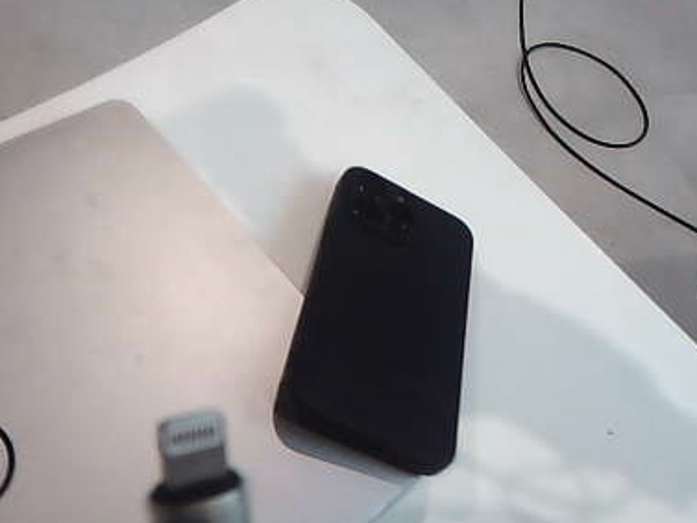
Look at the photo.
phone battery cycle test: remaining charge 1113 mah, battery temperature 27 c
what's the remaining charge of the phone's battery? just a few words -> 1113 mah
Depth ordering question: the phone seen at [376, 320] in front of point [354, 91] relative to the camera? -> yes
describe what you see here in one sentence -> a black phone lies face down on a white table, partly resting on a flat silvery panel that looks like a closed laptop, with a blurry cable connector in front and a thin black cord on the grey floor.
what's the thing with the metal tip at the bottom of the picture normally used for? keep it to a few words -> charging or connecting a device
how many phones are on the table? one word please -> one
